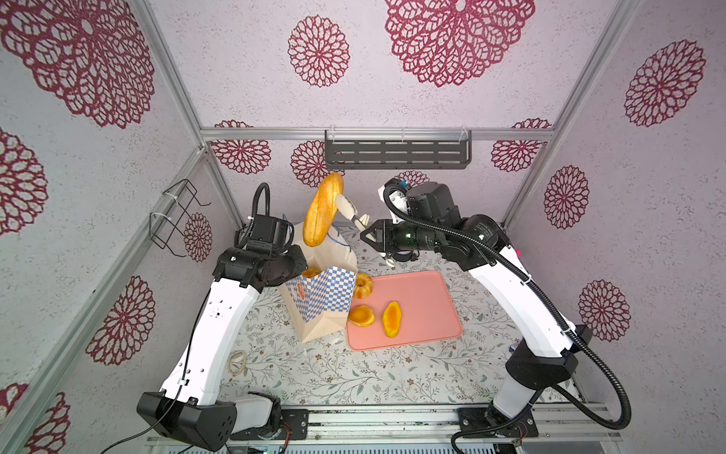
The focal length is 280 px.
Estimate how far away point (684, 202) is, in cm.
59.3
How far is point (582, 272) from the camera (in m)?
0.870
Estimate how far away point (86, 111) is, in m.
0.575
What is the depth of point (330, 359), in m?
0.871
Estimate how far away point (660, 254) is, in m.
0.646
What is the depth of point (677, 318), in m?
0.610
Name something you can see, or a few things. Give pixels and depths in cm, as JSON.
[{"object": "beige rubber band loop", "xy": [230, 356], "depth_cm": 85.7}]
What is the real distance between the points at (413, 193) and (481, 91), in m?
0.628
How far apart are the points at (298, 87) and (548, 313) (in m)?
0.868
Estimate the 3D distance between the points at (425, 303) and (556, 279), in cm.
46.6
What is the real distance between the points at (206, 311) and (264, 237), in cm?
16.2
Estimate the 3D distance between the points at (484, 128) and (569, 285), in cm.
59.2
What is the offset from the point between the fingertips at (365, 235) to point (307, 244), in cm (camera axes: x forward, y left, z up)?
9.3, 15.2, -1.7
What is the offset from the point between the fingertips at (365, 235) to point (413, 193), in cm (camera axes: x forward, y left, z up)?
-18.1, -7.6, 5.8
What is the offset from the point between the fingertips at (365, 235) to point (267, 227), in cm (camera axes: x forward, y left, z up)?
-11.2, 18.7, 0.9
